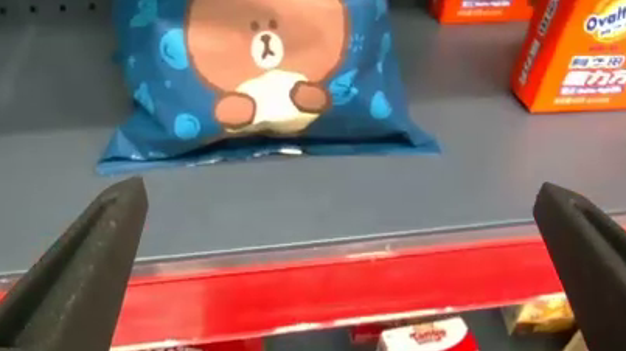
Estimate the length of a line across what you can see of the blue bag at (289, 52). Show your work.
Real span: about 16.6 cm
Edge pixels: (118, 52), (393, 52)
Apparent span = 393 - 118 = 275 px
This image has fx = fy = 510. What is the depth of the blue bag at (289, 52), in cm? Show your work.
Depth = focal length * real span / apparent span = 510 * 16.6 / 275 = 30.8 cm
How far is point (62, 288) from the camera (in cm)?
8.8
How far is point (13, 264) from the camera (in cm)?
25.6
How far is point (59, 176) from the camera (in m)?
0.308
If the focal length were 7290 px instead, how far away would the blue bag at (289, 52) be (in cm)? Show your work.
Depth = focal length * real span / apparent span = 7290 * 16.6 / 275 = 440.1 cm
